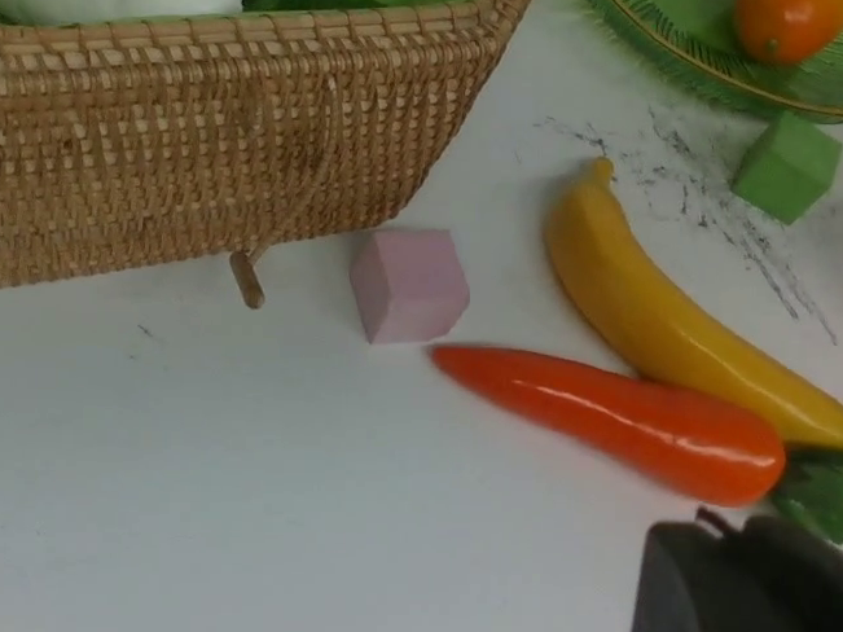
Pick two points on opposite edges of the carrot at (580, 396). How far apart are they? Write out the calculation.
Real size: about 13.5 cm
Opposite edges: (460, 346), (778, 478)
Size in the image = sqrt((778 - 460)^2 + (478 - 346)^2) = 344 px
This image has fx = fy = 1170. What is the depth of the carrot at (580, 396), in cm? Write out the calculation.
Depth = focal length * real size / size in the image = 1170 * 13.5 / 344 = 45.9 cm
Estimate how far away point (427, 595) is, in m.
0.446
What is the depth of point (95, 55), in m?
0.375
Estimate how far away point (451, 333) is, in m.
0.519
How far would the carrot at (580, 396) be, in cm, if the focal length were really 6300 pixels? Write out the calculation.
Depth = focal length * real size / size in the image = 6300 * 13.5 / 344 = 247.2 cm
